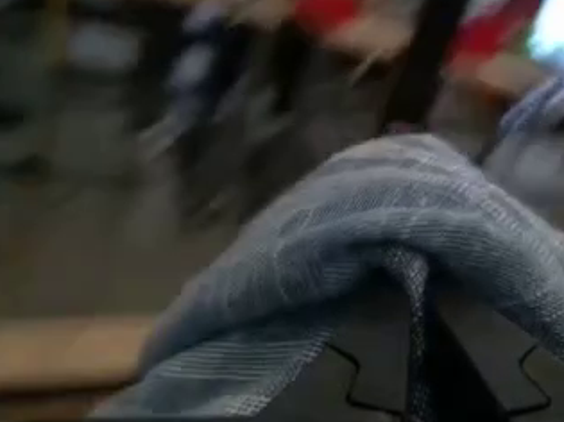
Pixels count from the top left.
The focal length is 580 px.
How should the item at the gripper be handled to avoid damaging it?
Gently, without snagging or pulling sharply.

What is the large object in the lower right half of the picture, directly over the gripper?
It is a piece of blue-grey fabric with fine stripes.

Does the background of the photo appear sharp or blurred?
It appears blurred.

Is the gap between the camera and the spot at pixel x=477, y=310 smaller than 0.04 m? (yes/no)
no

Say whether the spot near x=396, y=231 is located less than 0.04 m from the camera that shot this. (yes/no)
no

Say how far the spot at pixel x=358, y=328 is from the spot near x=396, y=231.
0.024 m

